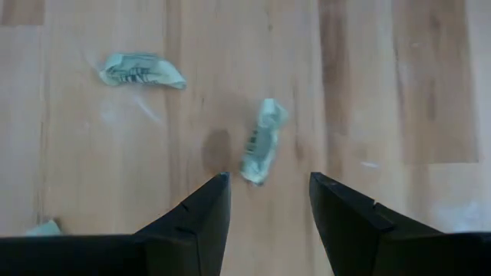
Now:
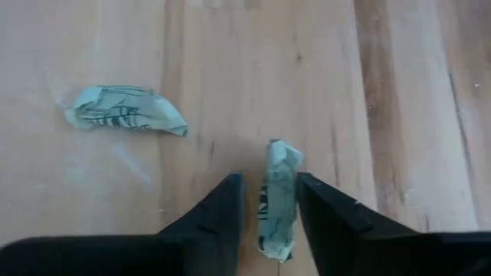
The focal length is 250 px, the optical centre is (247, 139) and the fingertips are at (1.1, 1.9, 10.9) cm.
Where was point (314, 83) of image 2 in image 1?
[281, 47]
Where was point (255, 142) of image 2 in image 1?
[236, 94]
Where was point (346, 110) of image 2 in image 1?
[306, 68]
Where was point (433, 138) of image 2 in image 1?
[374, 88]
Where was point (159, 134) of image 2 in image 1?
[165, 87]
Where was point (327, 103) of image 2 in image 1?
[291, 63]
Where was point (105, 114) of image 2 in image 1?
[126, 74]
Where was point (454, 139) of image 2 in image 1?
[392, 88]
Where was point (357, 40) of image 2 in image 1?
[318, 11]
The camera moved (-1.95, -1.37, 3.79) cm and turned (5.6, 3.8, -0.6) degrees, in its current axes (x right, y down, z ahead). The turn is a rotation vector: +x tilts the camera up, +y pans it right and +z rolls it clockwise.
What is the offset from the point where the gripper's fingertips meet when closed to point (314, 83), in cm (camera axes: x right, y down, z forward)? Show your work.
In image 1: (281, 47)
Lens distortion: small
Without the rotation = (281, 47) rotated by (-5.6, -3.8, 0.6) degrees = (264, 75)
Disparity in x = 264 − 314 = -50 px
Pixels from centre = 264 − 247 = 17 px
Depth = (focal length × move right − pixels from centre × move ahead) / disparity = (250 × (-1.95) − 17 × 3.79) / (-50) = (-487.5 − 64.43) / (-50) = -551.93 / (-50) = 11.0 cm
Right of the camera = (x − centre x) × depth / focal length = (314 − 247) × 11.0 / 250 = 2.9 cm
Down from the camera = (y − centre y) × depth / focal length = (83 − 139) × 11.0 / 250 = -2.5 cm
Offset = (right, down, depth) − fingertips = (2.9, -2.5, 11.0) − (1.1, 1.9, 10.9) = (1.8, -4.4, 0.1) cm
If I closed now, would that point be between the fingertips? no
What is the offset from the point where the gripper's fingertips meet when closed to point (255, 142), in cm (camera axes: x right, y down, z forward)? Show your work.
In image 1: (236, 94)
Lens distortion: small
Without the rotation = (236, 94) rotated by (-5.6, -3.8, 0.6) degrees = (220, 119)
Disparity in x = 220 − 255 = -35 px
Pixels from centre = 220 − 247 = -27 px
Depth = (focal length × move right − pixels from centre × move ahead) / disparity = (250 × (-1.95) − (-27) × 3.79) / (-35) = (-487.5 − (-102.33)) / (-35) = -385.17 / (-35) = 11.0 cm
Right of the camera = (x − centre x) × depth / focal length = (255 − 247) × 11.0 / 250 = 0.4 cm
Down from the camera = (y − centre y) × depth / focal length = (142 − 139) × 11.0 / 250 = 0.1 cm
Offset = (right, down, depth) − fingertips = (0.4, 0.1, 11.0) − (1.1, 1.9, 10.9) = (-0.7, -1.8, 0.1) cm
If I closed now, would that point be between the fingertips? maybe
